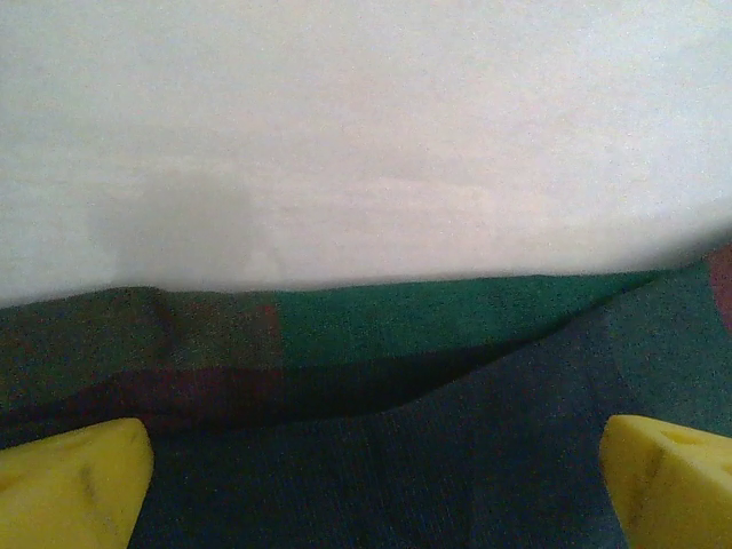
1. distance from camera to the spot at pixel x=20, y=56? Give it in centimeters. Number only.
8.4
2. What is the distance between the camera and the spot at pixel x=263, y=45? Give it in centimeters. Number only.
10.0
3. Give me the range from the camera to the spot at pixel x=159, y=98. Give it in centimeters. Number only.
9.4
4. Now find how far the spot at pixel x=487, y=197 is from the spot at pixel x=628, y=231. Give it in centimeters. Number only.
5.8
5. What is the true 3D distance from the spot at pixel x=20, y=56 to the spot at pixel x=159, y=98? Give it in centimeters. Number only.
2.4
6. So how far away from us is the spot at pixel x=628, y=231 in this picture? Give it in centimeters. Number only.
14.8
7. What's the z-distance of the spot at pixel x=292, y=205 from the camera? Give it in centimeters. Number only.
10.6
